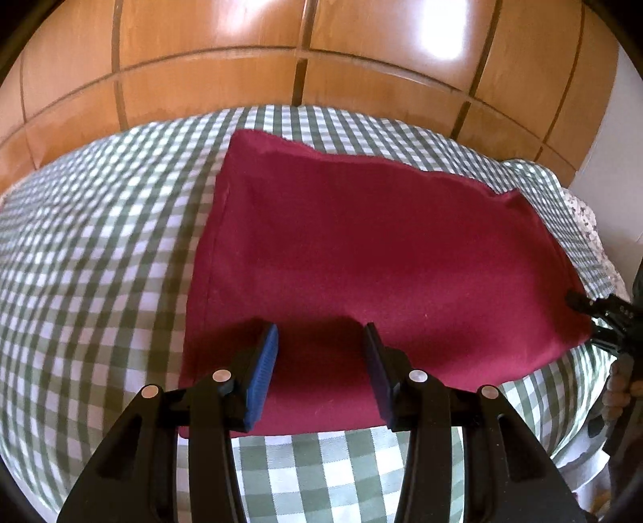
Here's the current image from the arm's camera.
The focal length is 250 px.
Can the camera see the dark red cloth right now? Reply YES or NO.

YES

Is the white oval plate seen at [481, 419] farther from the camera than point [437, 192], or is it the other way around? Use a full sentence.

This image doesn't seem to have a white oval plate in it.

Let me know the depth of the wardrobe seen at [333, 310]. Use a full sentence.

This photo doesn't show any wardrobe.

